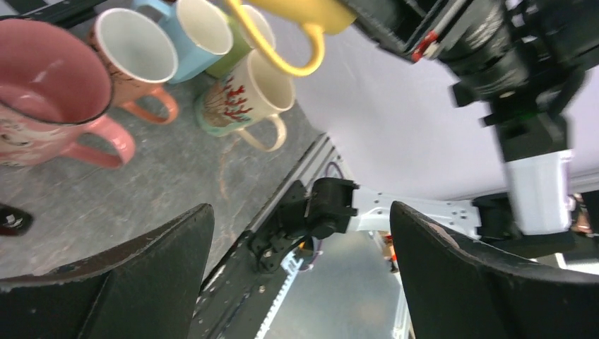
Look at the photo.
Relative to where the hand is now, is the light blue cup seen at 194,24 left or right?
Left, judging by the image.

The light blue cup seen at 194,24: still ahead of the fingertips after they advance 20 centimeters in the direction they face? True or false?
True

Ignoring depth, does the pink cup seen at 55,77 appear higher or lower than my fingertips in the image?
In the image, the pink cup seen at 55,77 appears higher than the fingertips.

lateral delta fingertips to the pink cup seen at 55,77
Maybe 22.5 centimeters left.

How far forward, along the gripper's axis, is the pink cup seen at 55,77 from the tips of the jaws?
Approximately 16.3 centimeters.

